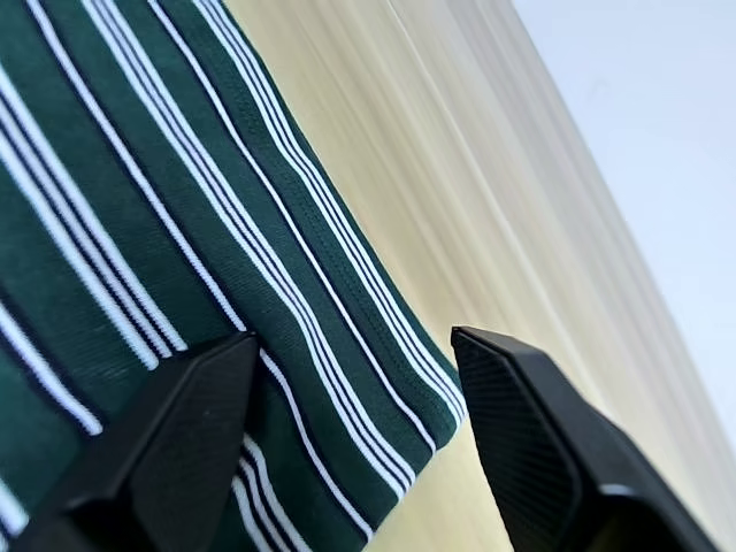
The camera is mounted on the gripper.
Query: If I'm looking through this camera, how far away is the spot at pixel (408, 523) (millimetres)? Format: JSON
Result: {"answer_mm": 113}
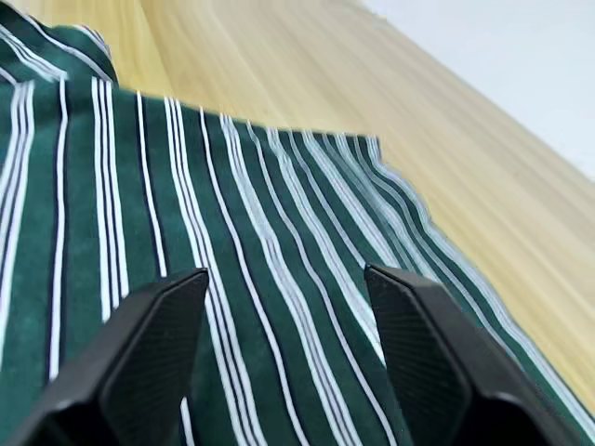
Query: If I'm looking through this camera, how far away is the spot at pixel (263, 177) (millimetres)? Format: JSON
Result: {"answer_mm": 184}
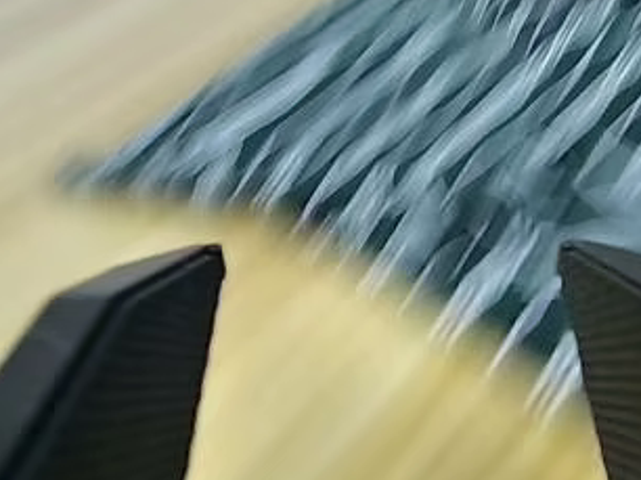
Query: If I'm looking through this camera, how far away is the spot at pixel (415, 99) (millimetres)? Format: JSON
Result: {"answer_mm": 276}
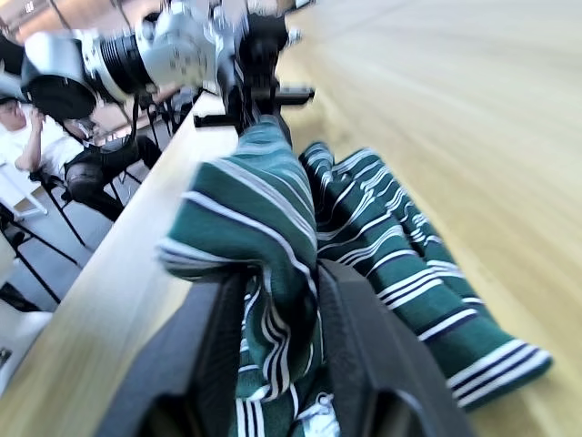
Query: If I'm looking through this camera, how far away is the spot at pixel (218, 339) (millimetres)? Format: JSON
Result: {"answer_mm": 65}
